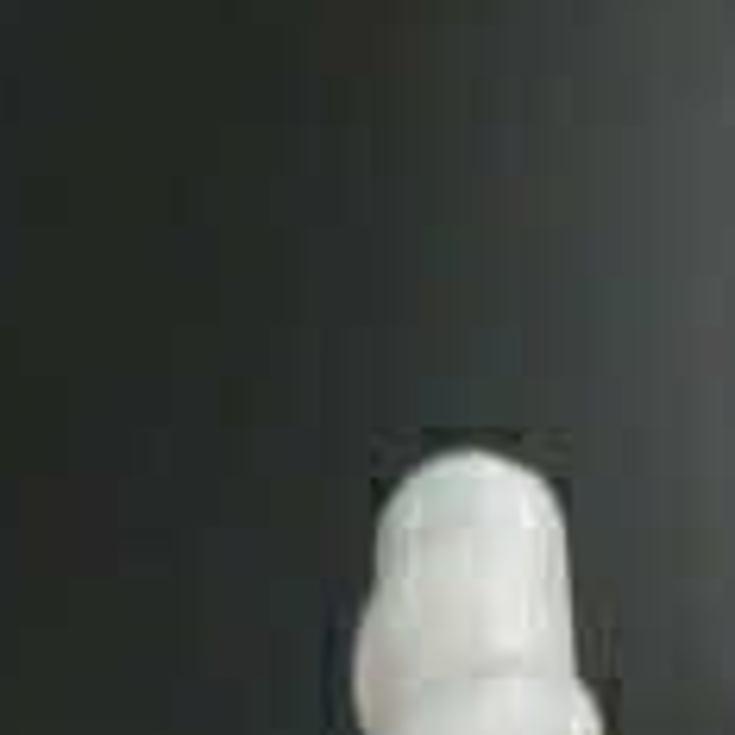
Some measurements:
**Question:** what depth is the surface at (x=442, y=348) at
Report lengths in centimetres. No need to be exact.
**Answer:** Roughly 19 centimetres from the viewpoint.

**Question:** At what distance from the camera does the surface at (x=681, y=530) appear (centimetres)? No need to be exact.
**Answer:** 18 centimetres.

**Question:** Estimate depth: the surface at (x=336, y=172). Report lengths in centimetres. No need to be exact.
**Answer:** Somewhere near 20 centimetres.

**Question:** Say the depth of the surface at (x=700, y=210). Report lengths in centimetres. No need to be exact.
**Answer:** It's 20 centimetres away.

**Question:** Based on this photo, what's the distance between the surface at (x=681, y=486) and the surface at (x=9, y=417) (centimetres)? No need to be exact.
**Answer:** Estimated: 13 centimetres.

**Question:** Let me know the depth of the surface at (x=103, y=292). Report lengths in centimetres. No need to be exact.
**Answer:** 19 centimetres.

